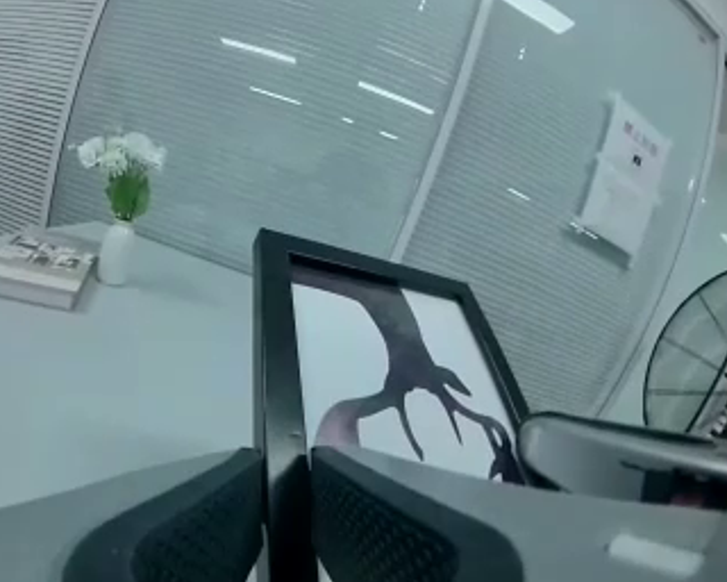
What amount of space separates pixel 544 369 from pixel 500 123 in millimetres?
847

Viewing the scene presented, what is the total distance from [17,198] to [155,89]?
61.5cm

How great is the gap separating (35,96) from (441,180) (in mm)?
1303

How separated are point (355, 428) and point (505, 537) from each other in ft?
0.270

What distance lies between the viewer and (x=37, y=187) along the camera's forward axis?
0.754 m

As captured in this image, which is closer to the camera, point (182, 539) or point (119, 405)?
point (182, 539)

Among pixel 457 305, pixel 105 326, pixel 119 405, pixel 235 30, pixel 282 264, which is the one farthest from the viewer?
pixel 235 30

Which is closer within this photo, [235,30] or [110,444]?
[110,444]

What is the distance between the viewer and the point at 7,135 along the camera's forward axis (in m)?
0.683

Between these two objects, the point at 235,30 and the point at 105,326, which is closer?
the point at 105,326

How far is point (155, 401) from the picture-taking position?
1.086ft

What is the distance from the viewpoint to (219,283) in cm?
76.6

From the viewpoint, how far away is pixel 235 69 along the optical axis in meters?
0.794

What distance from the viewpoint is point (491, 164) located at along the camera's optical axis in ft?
3.257

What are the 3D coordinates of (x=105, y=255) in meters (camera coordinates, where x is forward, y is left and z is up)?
(0.498, 0.453, 0.063)

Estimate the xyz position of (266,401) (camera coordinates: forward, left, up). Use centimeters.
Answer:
(11.9, 3.4, -4.1)

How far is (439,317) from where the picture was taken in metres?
0.196

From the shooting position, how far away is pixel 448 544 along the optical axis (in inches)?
2.32

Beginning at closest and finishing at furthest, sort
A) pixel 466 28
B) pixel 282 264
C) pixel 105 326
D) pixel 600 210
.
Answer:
pixel 282 264
pixel 105 326
pixel 466 28
pixel 600 210

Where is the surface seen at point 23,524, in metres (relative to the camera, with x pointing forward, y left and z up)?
(0.040, 0.064, -0.049)

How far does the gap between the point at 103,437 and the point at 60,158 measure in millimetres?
1012

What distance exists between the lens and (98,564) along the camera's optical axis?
3.7cm

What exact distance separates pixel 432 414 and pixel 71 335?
1.494ft
